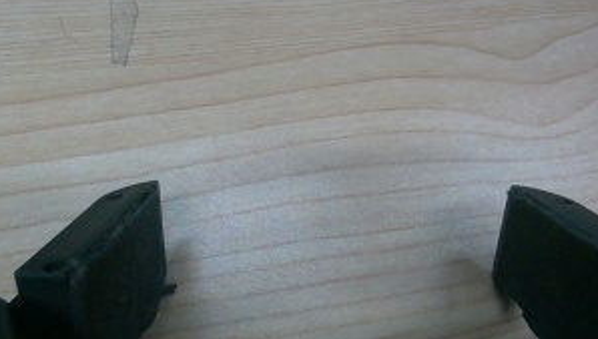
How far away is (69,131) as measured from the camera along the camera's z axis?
12.9 cm

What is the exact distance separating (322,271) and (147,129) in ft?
0.219

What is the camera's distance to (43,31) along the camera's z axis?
0.148m

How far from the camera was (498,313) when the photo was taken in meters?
0.103

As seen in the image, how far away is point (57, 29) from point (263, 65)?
0.072 m

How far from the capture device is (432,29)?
0.505ft

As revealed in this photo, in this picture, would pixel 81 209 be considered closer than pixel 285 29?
Yes

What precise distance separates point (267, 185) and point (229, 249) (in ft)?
0.070

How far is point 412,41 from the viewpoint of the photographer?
0.495 feet

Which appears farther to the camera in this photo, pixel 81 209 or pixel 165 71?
pixel 165 71

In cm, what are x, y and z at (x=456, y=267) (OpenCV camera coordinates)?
(4.1, 2.6, 11.3)

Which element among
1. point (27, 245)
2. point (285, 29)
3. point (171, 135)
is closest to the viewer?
point (27, 245)

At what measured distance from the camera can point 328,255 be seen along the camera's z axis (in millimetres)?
113

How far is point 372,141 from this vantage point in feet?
0.429

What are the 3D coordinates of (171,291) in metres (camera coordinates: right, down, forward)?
(-0.032, 0.031, 0.108)

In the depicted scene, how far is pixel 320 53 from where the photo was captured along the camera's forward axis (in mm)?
147

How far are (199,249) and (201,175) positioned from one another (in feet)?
0.073

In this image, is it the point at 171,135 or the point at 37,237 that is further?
the point at 171,135

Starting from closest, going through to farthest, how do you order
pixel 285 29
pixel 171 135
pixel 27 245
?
pixel 27 245 < pixel 171 135 < pixel 285 29

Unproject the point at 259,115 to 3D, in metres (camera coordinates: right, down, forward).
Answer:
(-0.012, -0.016, 0.134)

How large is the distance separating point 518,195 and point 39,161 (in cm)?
12.5

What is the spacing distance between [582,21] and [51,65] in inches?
7.17

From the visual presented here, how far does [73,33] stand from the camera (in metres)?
0.148
